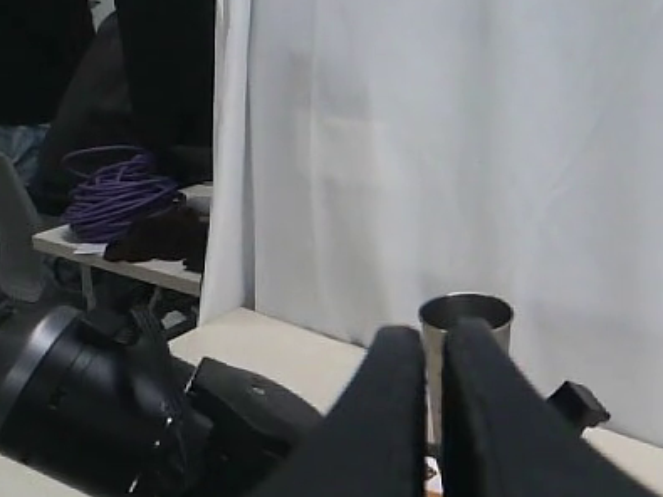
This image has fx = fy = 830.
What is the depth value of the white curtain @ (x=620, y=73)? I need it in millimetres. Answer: 714 mm.
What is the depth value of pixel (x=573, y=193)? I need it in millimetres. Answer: 776 mm.
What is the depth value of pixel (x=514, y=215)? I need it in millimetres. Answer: 823 mm.
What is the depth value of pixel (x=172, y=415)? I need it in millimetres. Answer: 370 mm.
